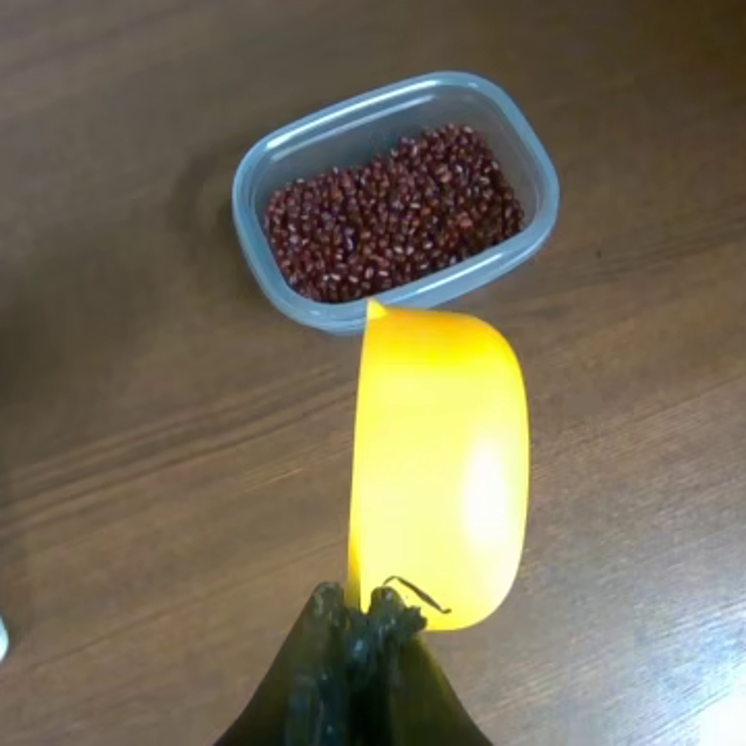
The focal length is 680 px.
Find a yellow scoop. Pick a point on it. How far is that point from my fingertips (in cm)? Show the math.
Where the fingertips would meet: at (361, 619), depth ≈ 9.5 cm
Yellow scoop: at (440, 483), depth ≈ 9.6 cm
Forward = object depth - fingertip depth = 9.6 - 9.5 = 0.1 cm
Right of the fingertips ≈ 1.1 cm
Down from the fingertips ≈ -1.9 cm
Distance = √(forward² + right² + down²) = √(0.1² + 1.1² + (-1.9)²) = 2.2 cm
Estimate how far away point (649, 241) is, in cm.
41.4
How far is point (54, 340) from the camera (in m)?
0.401
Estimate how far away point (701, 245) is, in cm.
41.3
